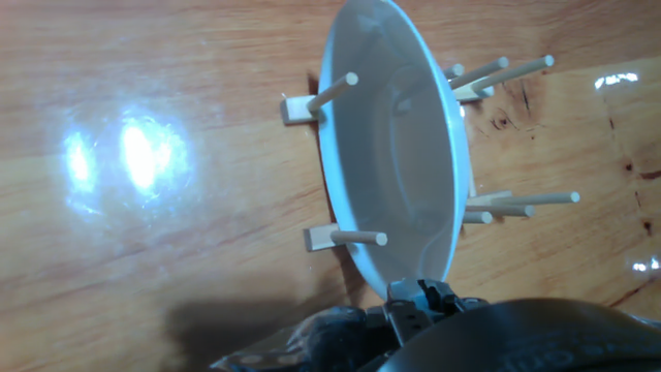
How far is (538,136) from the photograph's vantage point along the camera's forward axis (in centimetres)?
50.6

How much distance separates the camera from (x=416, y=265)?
0.999ft

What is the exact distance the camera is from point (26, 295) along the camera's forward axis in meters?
0.333

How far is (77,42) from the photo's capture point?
1.164 ft

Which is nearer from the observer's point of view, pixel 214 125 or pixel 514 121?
pixel 214 125

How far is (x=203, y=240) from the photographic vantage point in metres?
0.378

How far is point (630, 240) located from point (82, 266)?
562 mm

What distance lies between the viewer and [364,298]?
0.422 metres

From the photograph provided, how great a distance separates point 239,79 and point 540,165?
0.327 m

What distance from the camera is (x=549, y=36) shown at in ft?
1.712

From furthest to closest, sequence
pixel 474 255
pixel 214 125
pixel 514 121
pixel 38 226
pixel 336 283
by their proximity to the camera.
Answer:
1. pixel 514 121
2. pixel 474 255
3. pixel 336 283
4. pixel 214 125
5. pixel 38 226

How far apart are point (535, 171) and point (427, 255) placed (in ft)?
0.878

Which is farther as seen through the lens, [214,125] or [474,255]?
[474,255]

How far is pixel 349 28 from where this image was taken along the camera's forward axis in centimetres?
31.9

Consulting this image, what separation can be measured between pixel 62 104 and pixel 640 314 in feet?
2.042

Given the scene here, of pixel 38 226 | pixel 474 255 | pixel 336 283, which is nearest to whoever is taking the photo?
pixel 38 226

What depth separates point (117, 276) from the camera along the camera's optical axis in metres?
0.354

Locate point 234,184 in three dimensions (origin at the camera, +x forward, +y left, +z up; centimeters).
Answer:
(38.9, 8.5, 0.4)

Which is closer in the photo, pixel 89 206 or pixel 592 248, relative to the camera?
pixel 89 206

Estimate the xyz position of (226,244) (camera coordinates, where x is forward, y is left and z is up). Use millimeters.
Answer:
(383, 91, -45)

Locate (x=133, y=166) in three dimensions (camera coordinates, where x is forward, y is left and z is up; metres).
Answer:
(0.363, 0.157, 0.017)

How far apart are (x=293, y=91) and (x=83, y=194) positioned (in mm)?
186

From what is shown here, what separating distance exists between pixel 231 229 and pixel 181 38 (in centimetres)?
16.1
